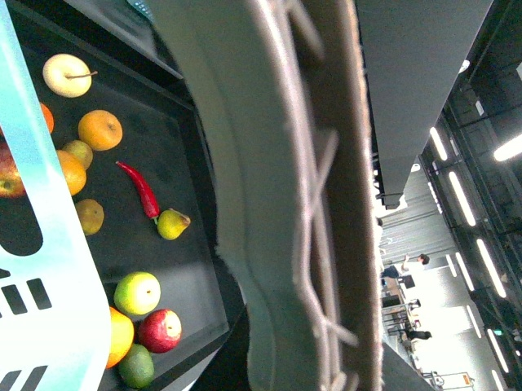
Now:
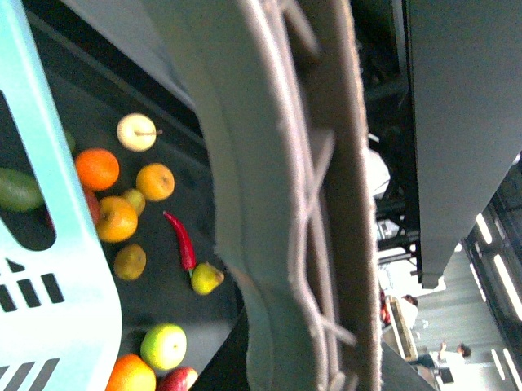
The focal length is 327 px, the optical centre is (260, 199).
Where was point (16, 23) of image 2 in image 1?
out of view
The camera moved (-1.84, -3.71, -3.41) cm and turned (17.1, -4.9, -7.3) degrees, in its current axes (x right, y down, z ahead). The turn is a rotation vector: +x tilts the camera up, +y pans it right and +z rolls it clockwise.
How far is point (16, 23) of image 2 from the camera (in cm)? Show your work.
Match in image 1: out of view, so can't triangulate
Depth: about 17.3 cm
